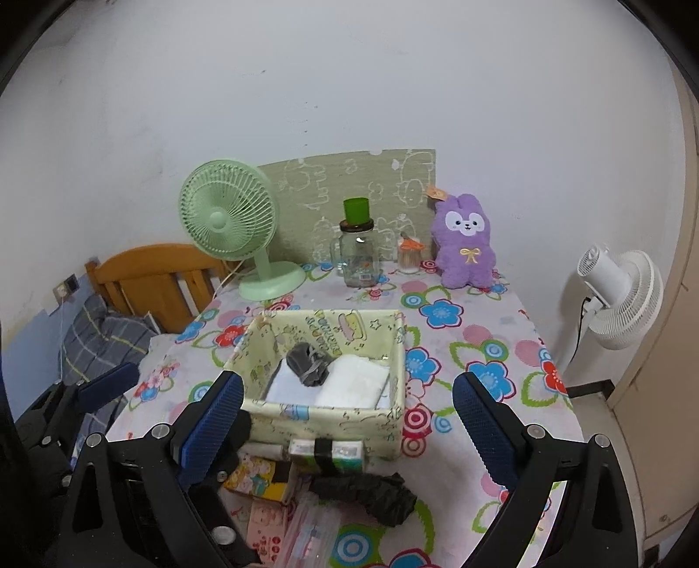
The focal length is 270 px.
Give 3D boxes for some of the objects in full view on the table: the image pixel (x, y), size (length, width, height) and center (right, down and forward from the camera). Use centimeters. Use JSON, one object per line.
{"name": "black plastic bag", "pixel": [387, 500], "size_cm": [9.7, 4.9, 4.2], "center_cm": [1.7, 20.1, 20.1]}

